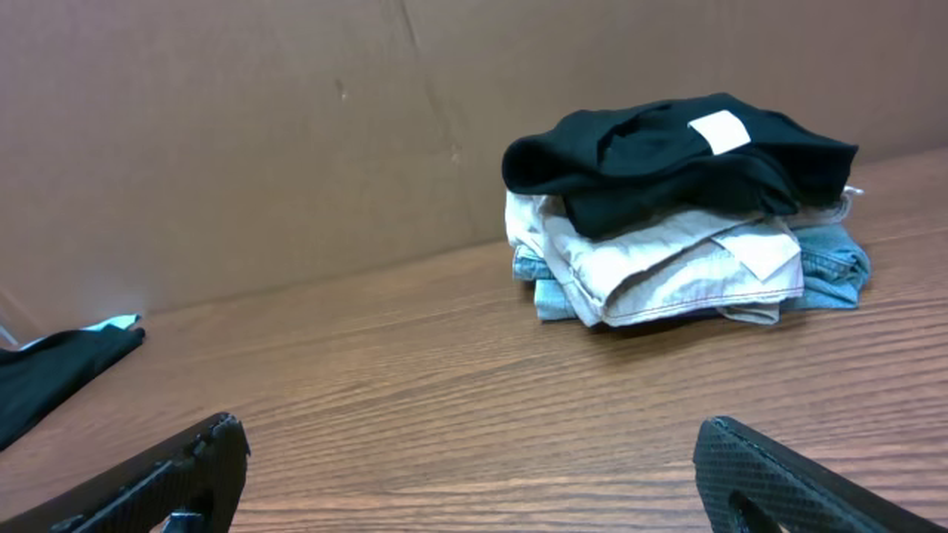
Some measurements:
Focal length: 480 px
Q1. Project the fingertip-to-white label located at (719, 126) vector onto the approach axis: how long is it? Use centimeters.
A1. 27.3

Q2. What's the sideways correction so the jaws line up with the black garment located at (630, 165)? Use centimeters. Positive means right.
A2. 11.2

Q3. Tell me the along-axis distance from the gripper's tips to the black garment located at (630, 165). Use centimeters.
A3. 26.9

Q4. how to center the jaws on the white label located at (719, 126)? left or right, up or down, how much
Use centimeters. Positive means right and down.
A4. [17.2, -2.1]

